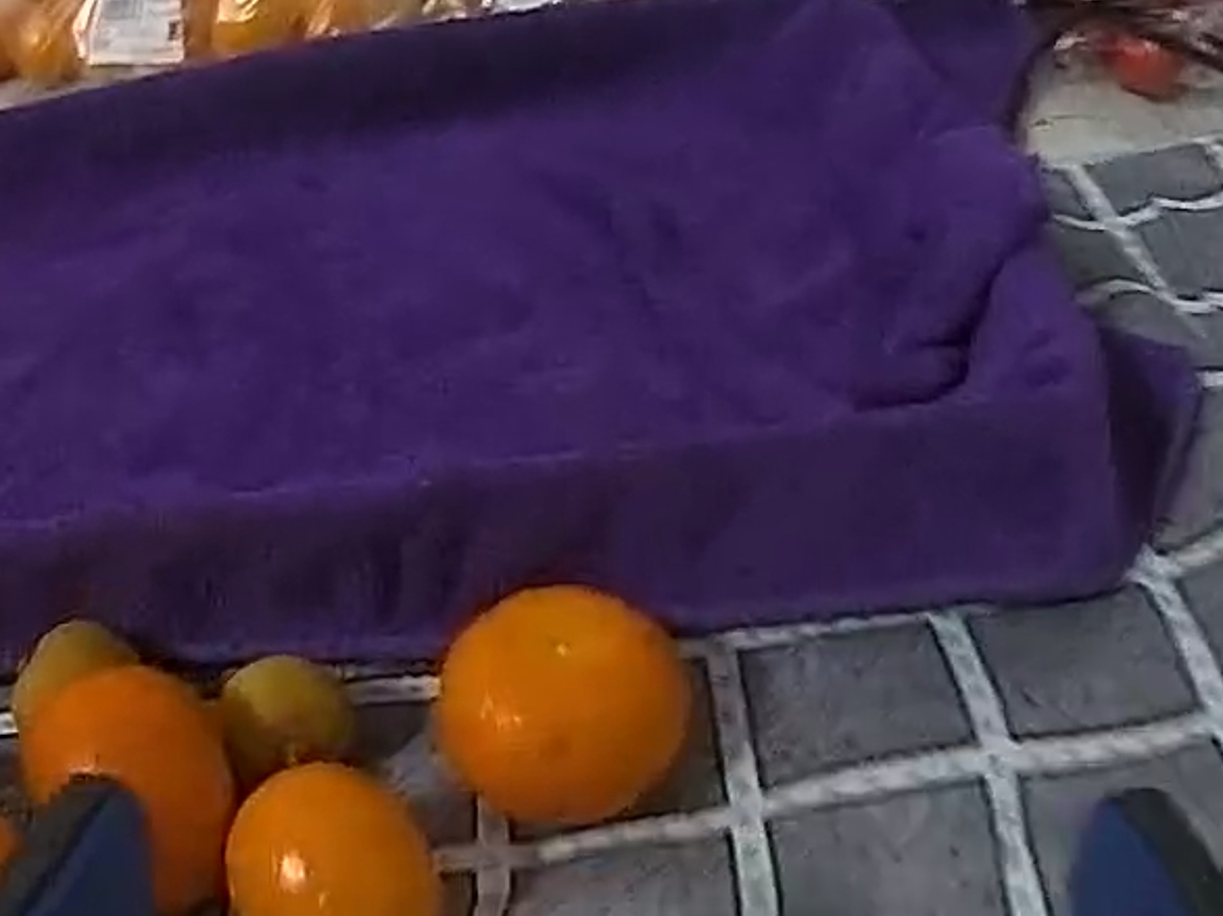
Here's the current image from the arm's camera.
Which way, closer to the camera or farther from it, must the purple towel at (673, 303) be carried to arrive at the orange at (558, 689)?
Closer
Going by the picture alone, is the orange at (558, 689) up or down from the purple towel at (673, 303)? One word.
Down
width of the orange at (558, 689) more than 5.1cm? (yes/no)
No
